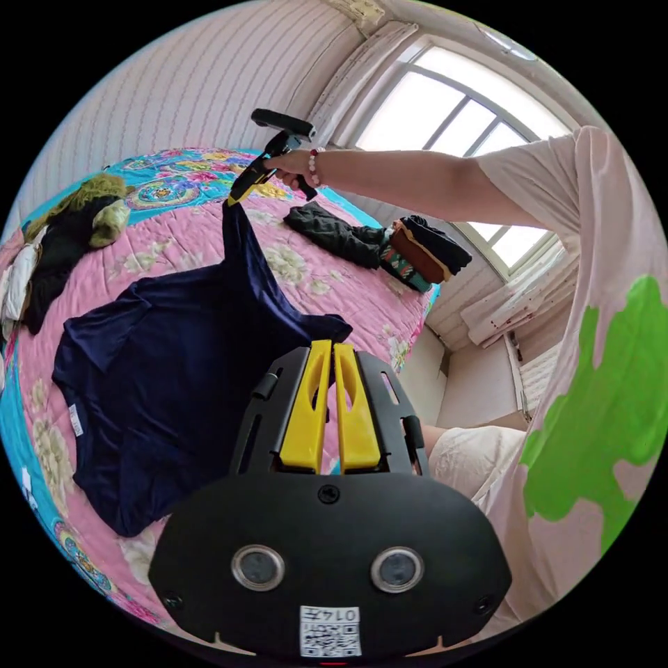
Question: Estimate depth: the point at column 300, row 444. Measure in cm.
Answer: ~6.5 cm

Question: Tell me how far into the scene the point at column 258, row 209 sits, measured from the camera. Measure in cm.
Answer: ~64.1 cm

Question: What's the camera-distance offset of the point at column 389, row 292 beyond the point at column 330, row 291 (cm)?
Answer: ~16.6 cm

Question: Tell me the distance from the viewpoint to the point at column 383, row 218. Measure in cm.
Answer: ~163.2 cm

